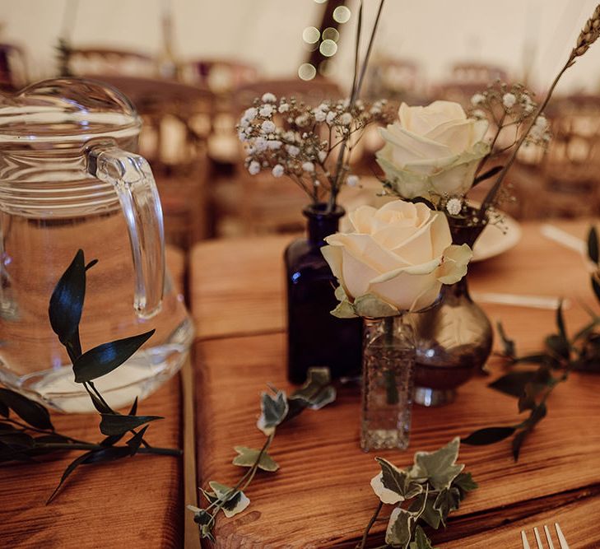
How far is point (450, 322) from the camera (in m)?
0.496
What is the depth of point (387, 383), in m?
0.455
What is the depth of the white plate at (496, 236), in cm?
90.5
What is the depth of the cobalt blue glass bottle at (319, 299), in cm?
53.0
